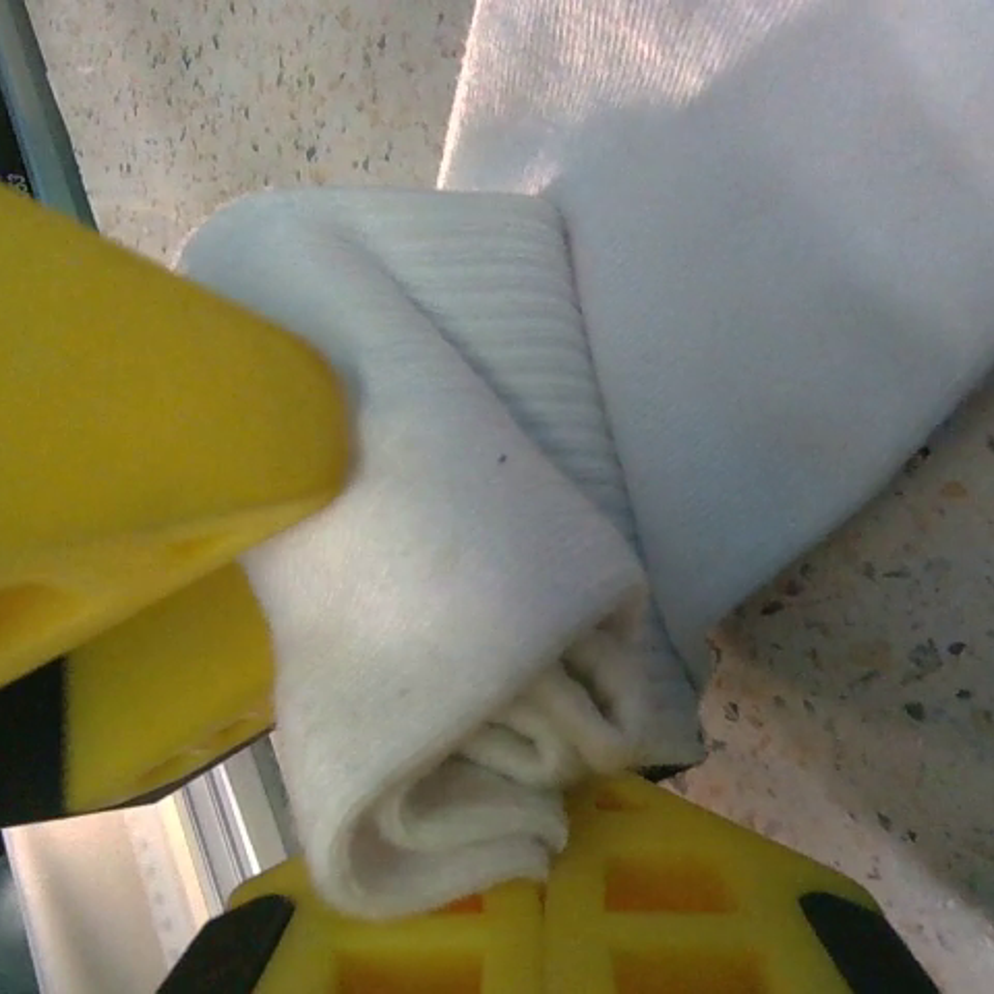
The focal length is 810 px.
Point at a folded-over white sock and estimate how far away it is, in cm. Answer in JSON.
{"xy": [473, 661], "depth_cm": 6.3}
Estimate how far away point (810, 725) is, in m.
0.097
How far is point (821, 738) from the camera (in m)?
0.096
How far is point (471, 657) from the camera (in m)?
0.063
